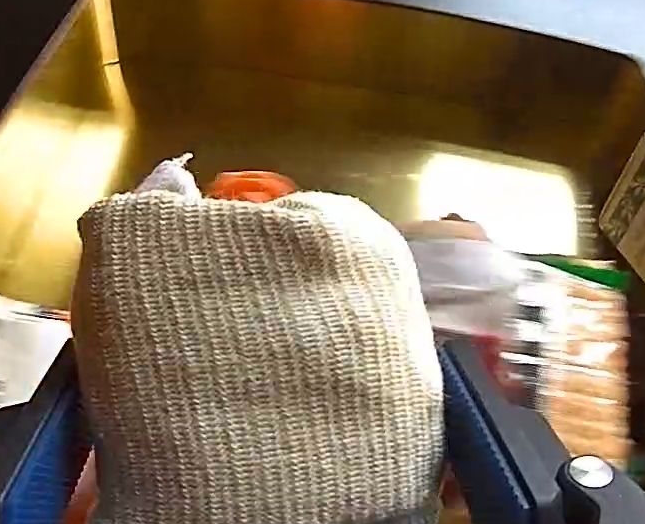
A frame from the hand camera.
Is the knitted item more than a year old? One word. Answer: Unknown
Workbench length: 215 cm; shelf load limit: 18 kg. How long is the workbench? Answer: The workbench is 215 cm long.
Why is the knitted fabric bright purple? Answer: It isn't purple; the knitted fabric is beige.
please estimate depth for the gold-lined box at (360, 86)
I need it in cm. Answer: 29.7 cm.
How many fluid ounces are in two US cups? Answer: Two US cups contain 16 US fluid ounces.
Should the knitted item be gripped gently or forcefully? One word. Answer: Gently
